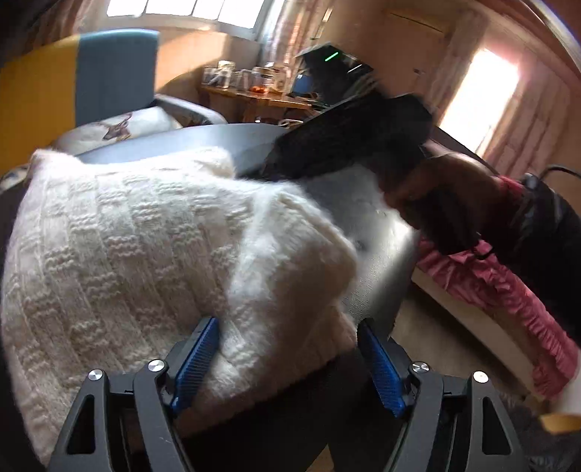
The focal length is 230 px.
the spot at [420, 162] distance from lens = 4.9 in
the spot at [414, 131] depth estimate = 4.6 in
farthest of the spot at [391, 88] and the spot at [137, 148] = the spot at [391, 88]
